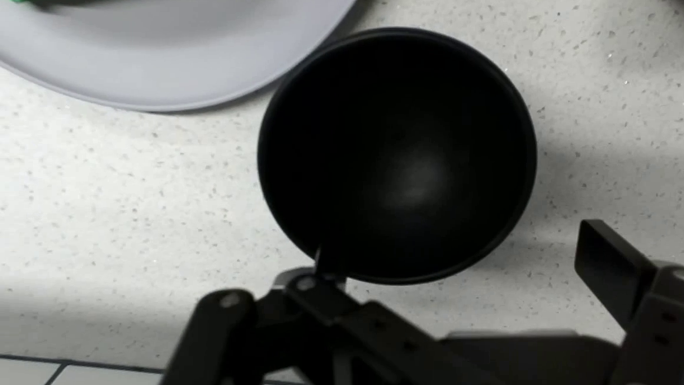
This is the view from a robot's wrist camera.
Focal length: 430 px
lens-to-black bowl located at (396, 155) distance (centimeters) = 22.5
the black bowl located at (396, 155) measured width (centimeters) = 11.6
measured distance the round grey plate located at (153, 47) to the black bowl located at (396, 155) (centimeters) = 13.7
